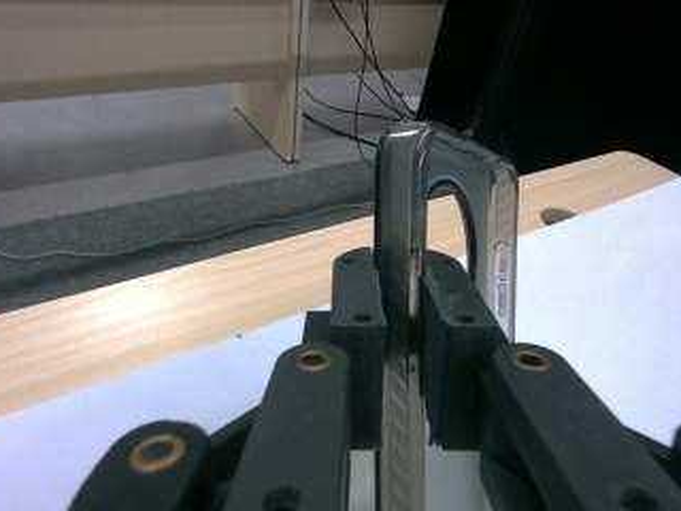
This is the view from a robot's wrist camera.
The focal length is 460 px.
> Guess how far point (137,154) is from the lens.
A. 1.7 metres
B. 3.3 metres
A. 1.7 metres
> Which one is closer up, point (556,375) or point (562,350)?
A. point (556,375)
B. point (562,350)
A. point (556,375)
> the depth at point (179,165)?
A. 2.5 metres
B. 5.4 metres
C. 3.7 metres
D. 1.7 metres
D. 1.7 metres
> For this image, determine the depth of point (32,318).
A. 0.2 metres
B. 0.5 metres
C. 0.1 metres
D. 0.3 metres
D. 0.3 metres
> Where along the depth axis is point (318,54), counting from the camera?
A. 0.3 metres
B. 1.5 metres
C. 0.5 metres
D. 0.9 metres
B. 1.5 metres
